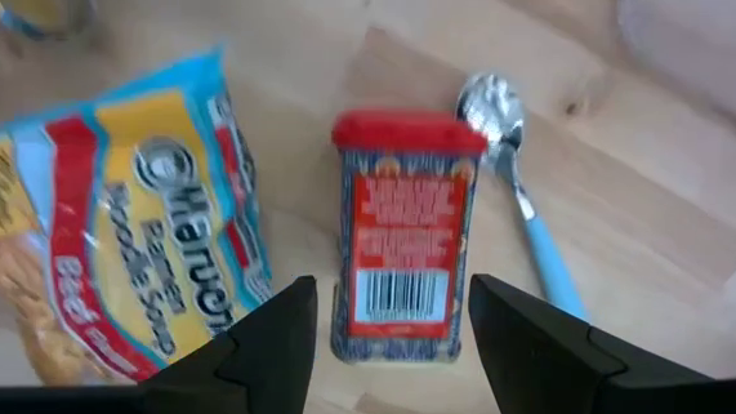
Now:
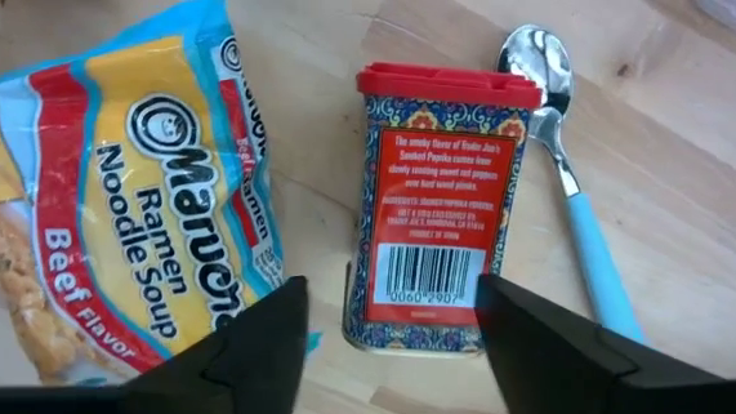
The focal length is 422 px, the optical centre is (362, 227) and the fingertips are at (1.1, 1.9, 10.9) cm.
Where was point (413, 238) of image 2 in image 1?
[386, 265]
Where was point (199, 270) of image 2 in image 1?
[196, 292]
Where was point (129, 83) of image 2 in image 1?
[134, 130]
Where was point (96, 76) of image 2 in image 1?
[105, 124]
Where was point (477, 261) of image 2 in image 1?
[442, 281]
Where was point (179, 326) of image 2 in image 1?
[179, 344]
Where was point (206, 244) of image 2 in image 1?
[203, 268]
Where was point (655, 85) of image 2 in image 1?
[601, 122]
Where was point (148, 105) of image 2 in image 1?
[152, 148]
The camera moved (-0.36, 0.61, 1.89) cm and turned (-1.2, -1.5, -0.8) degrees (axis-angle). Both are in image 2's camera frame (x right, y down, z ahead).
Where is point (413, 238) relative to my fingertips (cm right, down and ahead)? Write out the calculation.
In image 1: (386, 265)
Lens distortion: small
With the camera's turn undone = (386, 265) rotated by (1.2, 1.5, 0.8) degrees = (397, 257)
Disparity in y = 257 - 238 = 19 px
Pixels from centre = 257 - 227 = 30 px
Depth = (focal length * move down - pixels from centre * move ahead) / disparity = (422 * 0.61 - 30 * 1.89) / 19 = (257.42 - 56.7) / 19 = 200.72 / 19 = 10.6 cm
Right of the camera = (x - centre x) * depth / focal length = (413 - 362) * 10.6 / 422 = 1.3 cm
Down from the camera = (y - centre y) * depth / focal length = (238 - 227) * 10.6 / 422 = 0.3 cm
From the fingertips = (right, down, depth) - fingertips = (1.3, 0.3, 10.6) - (1.1, 1.9, 10.9) = (0.2, -1.6, -0.3) cm
Would closing now pinch that exact spot? maybe
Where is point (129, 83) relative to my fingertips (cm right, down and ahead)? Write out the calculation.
In image 1: (134, 130)
Lens distortion: small
With the camera's turn undone = (134, 130) rotated by (1.2, 1.5, 0.8) degrees = (148, 119)
Disparity in y = 119 - 83 = 36 px
Pixels from centre = 119 - 227 = -108 px
Depth = (focal length * move down - pixels from centre * move ahead) / disparity = (422 * 0.61 - (-108) * 1.89) / 36 = (257.42 - (-204.12)) / 36 = 461.54 / 36 = 12.8 cm
Right of the camera = (x - centre x) * depth / focal length = (129 - 362) * 12.8 / 422 = -7.1 cm
Down from the camera = (y - centre y) * depth / focal length = (83 - 227) * 12.8 / 422 = -4.4 cm
From the fingertips = (right, down, depth) - fingertips = (-7.1, -4.4, 12.8) - (1.1, 1.9, 10.9) = (-8.2, -6.3, 1.9) cm
Would closing now pinch that exact spot? no
